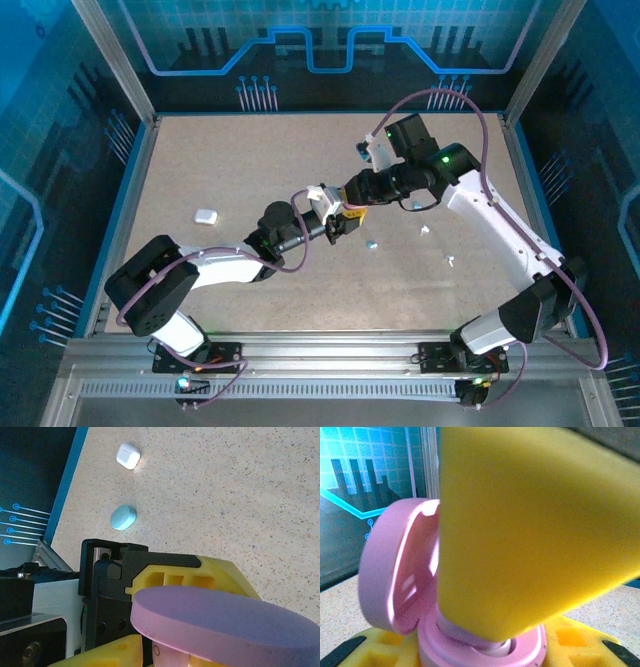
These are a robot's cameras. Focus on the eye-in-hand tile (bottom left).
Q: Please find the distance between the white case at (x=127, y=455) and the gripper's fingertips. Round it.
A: About 18 inches from the white case at (x=127, y=455).
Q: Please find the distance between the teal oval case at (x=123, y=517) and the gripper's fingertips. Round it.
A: About 15 inches from the teal oval case at (x=123, y=517).
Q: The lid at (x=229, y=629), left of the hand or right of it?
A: Going by the photo, right.
